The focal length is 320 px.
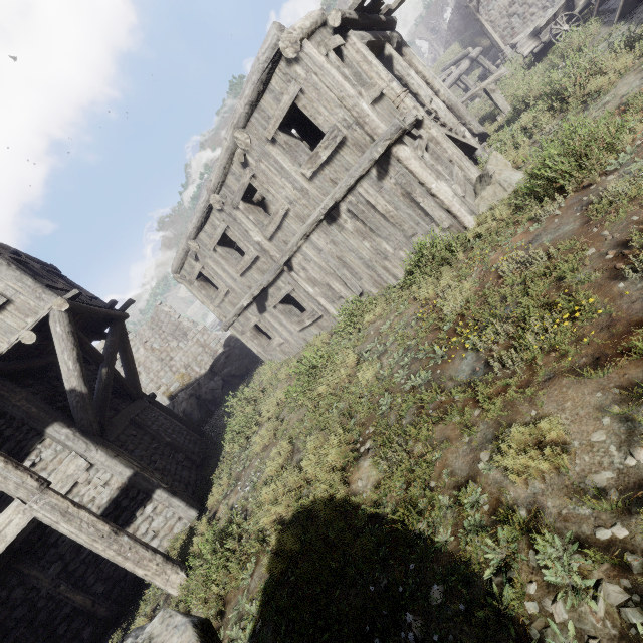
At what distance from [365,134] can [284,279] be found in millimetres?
4829

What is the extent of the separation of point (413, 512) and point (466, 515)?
0.47 meters

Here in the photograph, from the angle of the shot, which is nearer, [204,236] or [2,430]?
[2,430]

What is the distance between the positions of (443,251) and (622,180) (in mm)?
3066

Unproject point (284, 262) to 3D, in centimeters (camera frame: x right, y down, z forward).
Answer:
(-110, -176, 961)

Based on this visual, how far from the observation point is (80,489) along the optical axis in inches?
295

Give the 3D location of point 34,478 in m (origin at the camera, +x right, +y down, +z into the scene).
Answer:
(-4.95, 2.71, 5.55)

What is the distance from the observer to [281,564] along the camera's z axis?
13.1 feet

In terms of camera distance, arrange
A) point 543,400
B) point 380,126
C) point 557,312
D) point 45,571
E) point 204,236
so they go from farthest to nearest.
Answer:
point 204,236
point 45,571
point 380,126
point 557,312
point 543,400

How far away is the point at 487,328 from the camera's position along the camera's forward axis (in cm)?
407

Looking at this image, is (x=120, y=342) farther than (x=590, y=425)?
Yes

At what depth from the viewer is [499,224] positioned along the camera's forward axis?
620 cm

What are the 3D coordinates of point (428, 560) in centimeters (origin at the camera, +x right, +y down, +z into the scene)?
(91, 204, 275)

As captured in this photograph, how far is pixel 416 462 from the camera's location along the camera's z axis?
363 cm

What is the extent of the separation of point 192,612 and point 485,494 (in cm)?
520

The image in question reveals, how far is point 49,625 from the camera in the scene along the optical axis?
7148 millimetres

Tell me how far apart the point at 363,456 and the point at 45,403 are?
7690 mm

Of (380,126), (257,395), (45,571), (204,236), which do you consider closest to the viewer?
(380,126)

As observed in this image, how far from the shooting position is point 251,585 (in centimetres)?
441

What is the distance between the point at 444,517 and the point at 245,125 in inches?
332

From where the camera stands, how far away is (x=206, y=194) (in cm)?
937

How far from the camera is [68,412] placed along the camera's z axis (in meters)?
8.17
